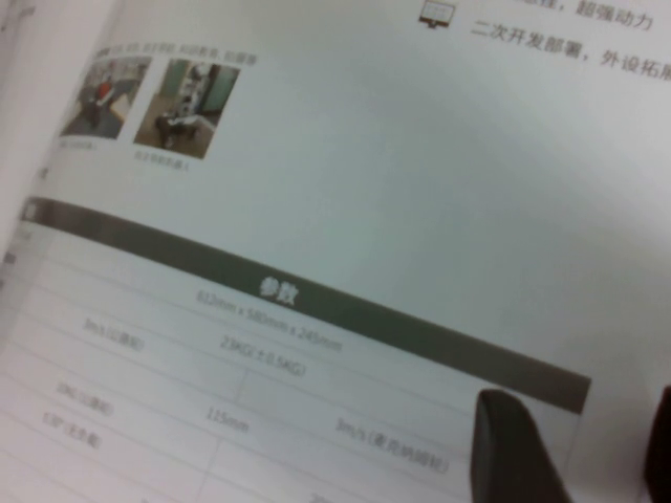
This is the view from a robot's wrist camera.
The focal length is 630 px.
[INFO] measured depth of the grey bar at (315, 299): 14 centimeters
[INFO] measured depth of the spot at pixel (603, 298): 13 centimeters
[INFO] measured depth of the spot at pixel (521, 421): 10 centimeters
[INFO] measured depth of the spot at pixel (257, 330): 14 centimeters
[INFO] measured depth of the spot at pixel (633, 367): 12 centimeters
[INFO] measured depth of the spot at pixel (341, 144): 15 centimeters
